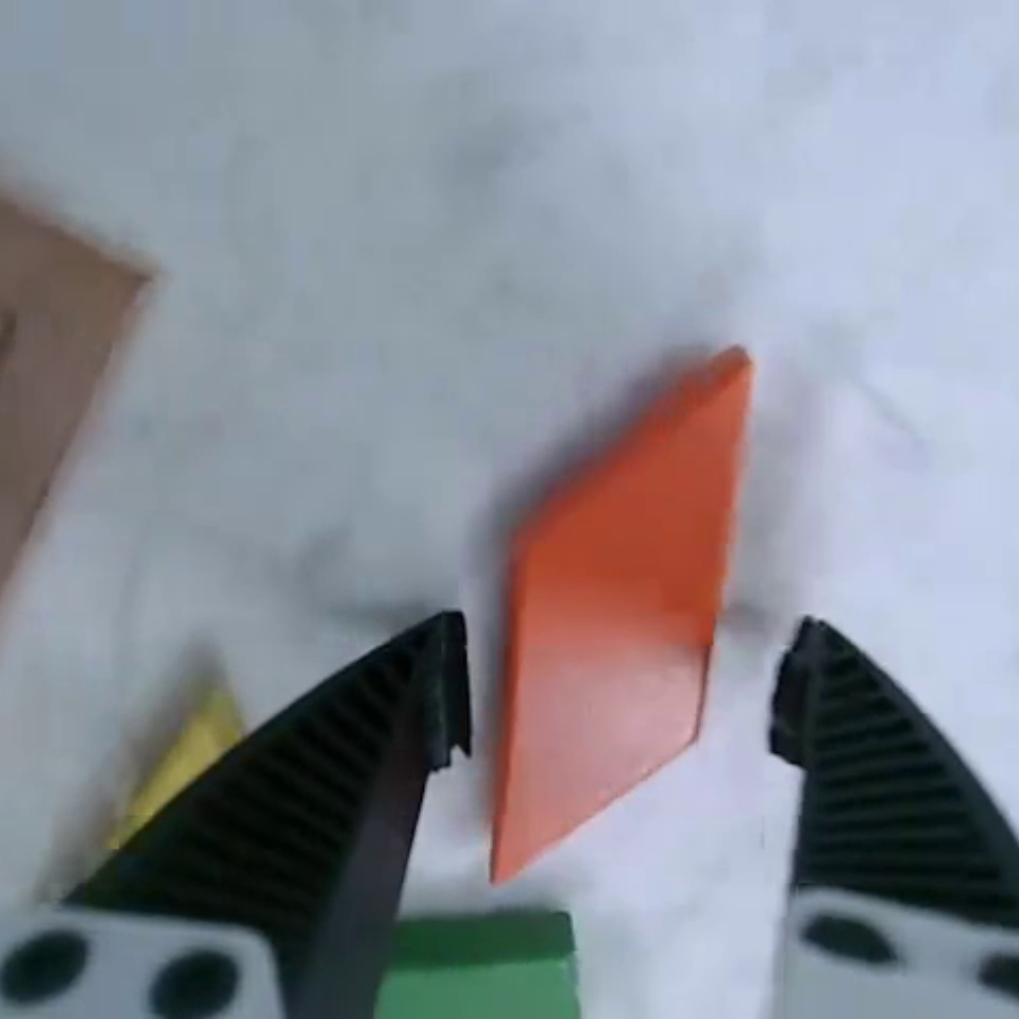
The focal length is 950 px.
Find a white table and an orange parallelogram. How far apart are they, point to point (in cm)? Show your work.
White table: pixel (875, 213), depth ~ 10.8 cm
Orange parallelogram: pixel (618, 616), depth ~ 11.6 cm
Offset in the image plane ~ 5.4 cm
Depth offset = 11.6 - 10.8 = 0.8 cm
Total distance = sqrt(offset in the image plane**2 + depth offset**2) = sqrt(5.4**2 + 0.8**2) = 5.5 cm
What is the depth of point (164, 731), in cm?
12.7
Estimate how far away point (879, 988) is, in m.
0.070
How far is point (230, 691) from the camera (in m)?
0.125
